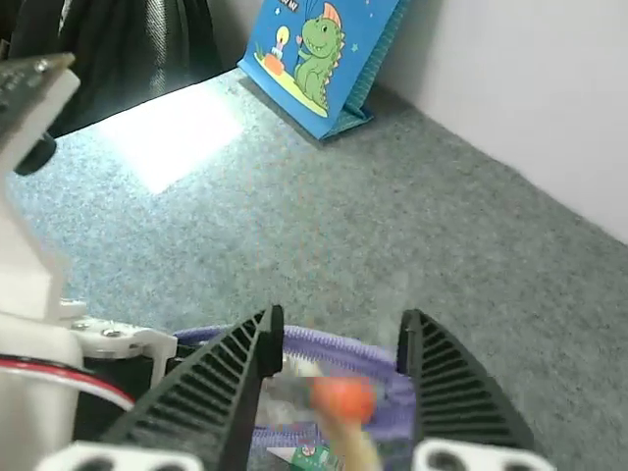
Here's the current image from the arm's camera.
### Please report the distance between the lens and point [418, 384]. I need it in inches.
From where the picture was taken, point [418, 384] is about 3.7 inches away.

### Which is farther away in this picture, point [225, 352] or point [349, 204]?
Of point [225, 352] and point [349, 204], the more distant from the viewpoint is point [349, 204].

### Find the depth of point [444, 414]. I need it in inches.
In this image, the depth of point [444, 414] is roughly 3.4 inches.

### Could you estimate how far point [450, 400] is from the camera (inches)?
The distance between the camera and point [450, 400] comes out to 3.5 inches.

